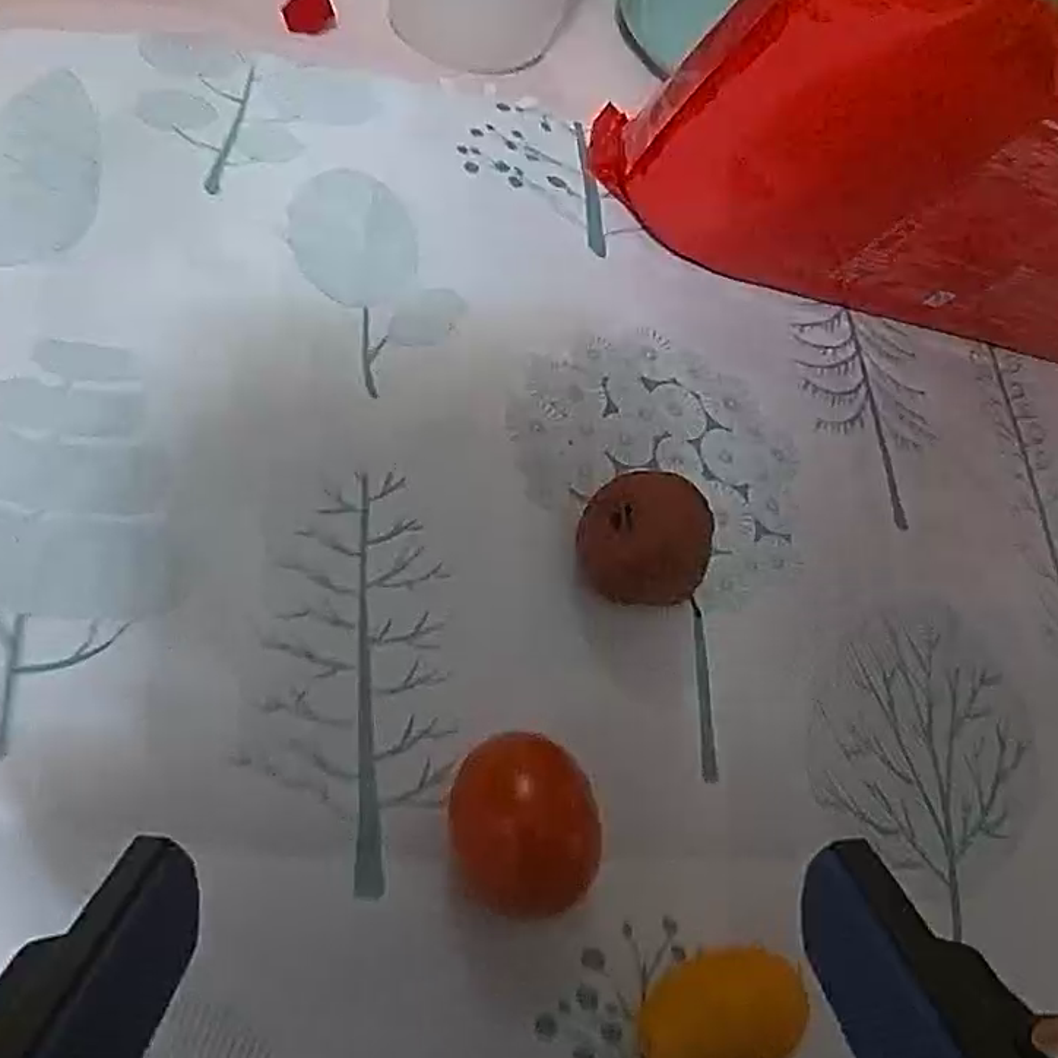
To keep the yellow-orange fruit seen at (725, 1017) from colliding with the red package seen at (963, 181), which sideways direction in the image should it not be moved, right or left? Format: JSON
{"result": "right"}
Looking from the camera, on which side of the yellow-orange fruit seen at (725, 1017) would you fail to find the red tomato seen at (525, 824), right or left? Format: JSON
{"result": "right"}
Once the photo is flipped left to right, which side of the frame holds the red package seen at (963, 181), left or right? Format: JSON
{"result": "left"}
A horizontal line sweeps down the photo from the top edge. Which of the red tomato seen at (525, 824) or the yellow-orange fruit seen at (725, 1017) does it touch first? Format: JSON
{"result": "the red tomato"}
